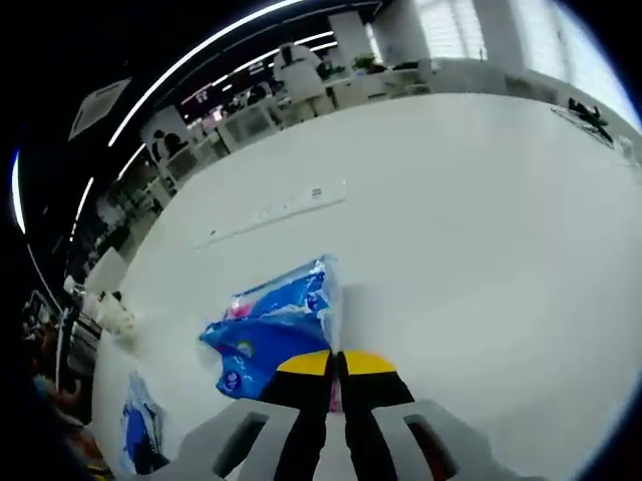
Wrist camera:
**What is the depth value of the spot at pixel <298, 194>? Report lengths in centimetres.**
33.6 cm

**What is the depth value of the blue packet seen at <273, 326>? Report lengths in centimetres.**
12.9 cm

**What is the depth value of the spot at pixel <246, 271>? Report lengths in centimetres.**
25.7 cm

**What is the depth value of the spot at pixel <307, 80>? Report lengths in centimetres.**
185.0 cm

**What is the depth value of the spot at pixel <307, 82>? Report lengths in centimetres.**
187.1 cm

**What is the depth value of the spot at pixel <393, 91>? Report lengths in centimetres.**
238.1 cm

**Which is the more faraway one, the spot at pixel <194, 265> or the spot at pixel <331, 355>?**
The spot at pixel <194, 265>

